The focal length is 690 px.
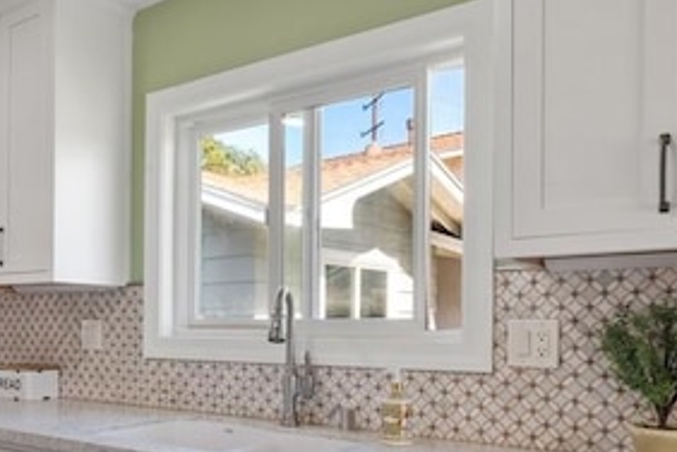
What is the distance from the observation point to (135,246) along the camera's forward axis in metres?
2.62

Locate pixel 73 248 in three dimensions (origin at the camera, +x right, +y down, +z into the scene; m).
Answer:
(-0.97, 0.09, 2.43)

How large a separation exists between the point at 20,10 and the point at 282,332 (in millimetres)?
1573

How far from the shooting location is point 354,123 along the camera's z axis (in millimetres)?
2340

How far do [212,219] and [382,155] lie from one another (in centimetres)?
74

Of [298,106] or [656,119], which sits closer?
[656,119]

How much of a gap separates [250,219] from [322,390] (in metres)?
0.72

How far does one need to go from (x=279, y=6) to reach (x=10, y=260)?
4.40 ft

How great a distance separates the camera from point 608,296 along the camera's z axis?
1712 millimetres

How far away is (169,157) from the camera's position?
2.62 m

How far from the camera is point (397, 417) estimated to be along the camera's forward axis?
71.0 inches

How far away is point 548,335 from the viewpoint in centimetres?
177

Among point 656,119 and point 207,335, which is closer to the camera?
point 656,119

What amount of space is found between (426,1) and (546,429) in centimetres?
123

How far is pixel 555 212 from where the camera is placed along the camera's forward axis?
57.3 inches

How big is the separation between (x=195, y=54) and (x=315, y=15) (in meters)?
0.52

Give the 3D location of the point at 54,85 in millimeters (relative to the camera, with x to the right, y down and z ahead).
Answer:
(-1017, -490, 2446)

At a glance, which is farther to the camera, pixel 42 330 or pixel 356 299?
pixel 42 330

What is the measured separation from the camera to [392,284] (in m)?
2.17

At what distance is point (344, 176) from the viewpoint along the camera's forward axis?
7.68 ft

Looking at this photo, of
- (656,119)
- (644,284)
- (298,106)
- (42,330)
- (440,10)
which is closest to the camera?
(656,119)

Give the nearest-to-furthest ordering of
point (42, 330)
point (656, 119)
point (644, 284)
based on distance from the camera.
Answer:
point (656, 119) < point (644, 284) < point (42, 330)

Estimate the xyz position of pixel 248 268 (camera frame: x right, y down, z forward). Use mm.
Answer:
(-334, 159, 2482)
